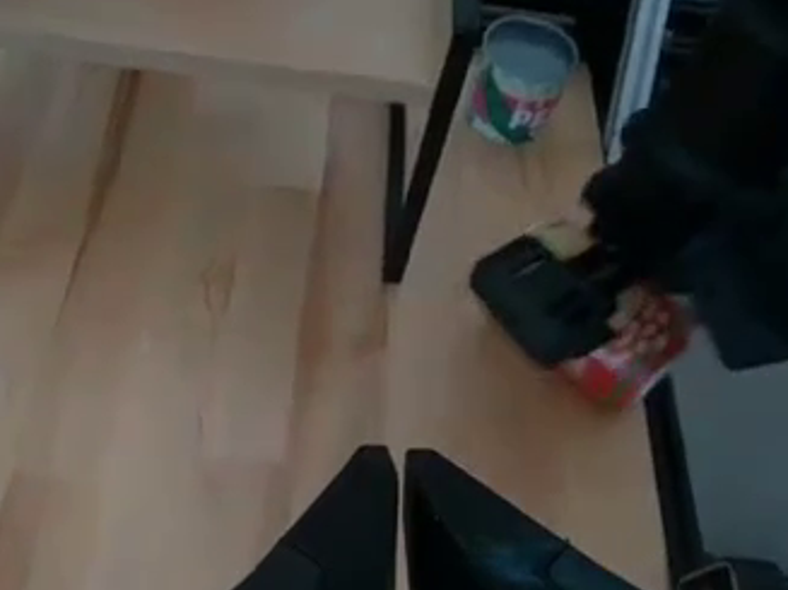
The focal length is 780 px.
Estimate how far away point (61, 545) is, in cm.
37.3
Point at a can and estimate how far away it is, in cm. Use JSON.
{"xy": [528, 46], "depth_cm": 52.7}
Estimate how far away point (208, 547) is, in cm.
38.1
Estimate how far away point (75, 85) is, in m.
0.527
